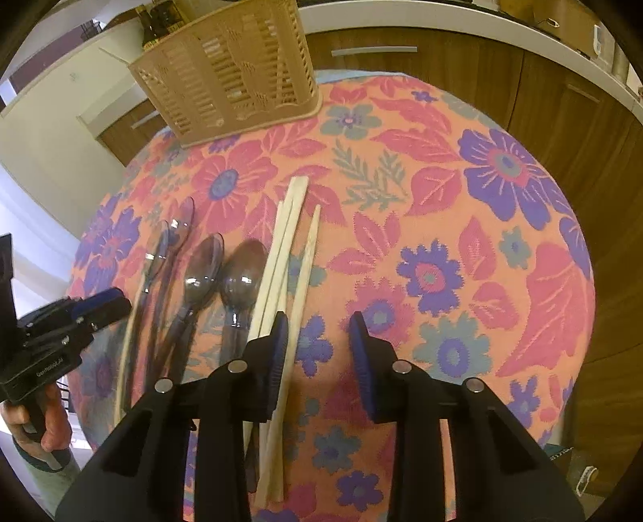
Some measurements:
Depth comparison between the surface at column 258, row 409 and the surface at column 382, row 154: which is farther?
the surface at column 382, row 154
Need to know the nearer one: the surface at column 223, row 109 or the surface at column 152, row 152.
the surface at column 223, row 109
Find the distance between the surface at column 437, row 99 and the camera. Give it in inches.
8.3 inches
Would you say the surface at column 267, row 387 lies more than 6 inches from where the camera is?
no
